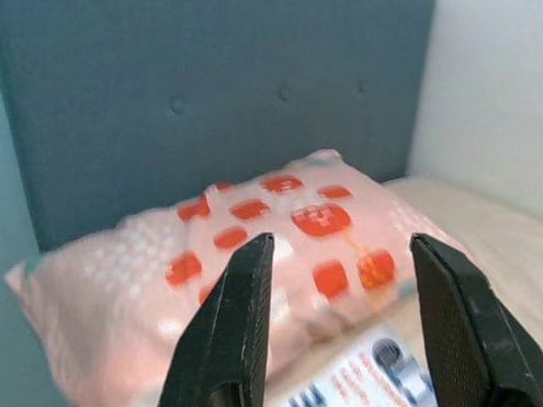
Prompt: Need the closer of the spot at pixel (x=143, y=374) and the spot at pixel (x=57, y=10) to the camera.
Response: The spot at pixel (x=143, y=374)

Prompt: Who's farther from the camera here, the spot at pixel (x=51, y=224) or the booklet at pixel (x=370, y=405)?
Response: The spot at pixel (x=51, y=224)

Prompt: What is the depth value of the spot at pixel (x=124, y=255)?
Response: 592mm

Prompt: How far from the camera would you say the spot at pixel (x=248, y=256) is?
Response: 98mm

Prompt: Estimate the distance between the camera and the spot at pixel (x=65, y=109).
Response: 632mm

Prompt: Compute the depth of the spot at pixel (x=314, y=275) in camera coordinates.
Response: 578mm

